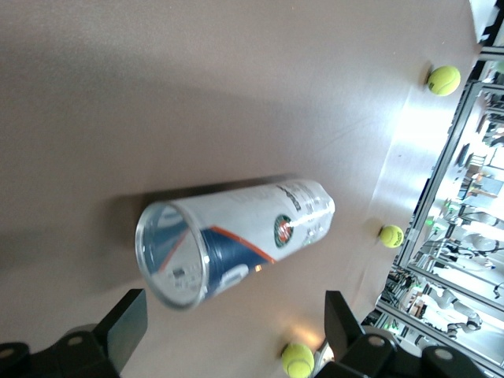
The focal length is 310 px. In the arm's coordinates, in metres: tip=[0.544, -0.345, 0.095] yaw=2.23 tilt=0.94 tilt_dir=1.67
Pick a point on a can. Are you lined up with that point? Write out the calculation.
Can: at (198, 244)
Going straight down, the gripper lands at: (132, 233)
Gap right in the image ≈ 0.016 m
Gap up in the image ≈ 0.009 m, ignoring height (the point only appears below the landing spot because of the viewpoint)
Image right, in the arm's axes = (cos(yaw), sin(yaw)) = (cos(2.23), sin(2.23)) = (-0.612, 0.790)
Image up, in the arm's axes = (-sin(yaw), cos(yaw)) = (-0.790, -0.612)
Move = gap right × image right + gap up × image up = 0.016 × (-0.612, 0.790) + 0.009 × (-0.790, -0.612) = (-0.017, 0.007) m
Goal = tip + move = (0.544, -0.345) + (-0.017, 0.007) = (0.527, -0.338) m
Length of the move = √((-0.017)² + 0.007²) = 0.018 m
Lined up (within 0.02 m)? 0.018 < 0.02, so yes
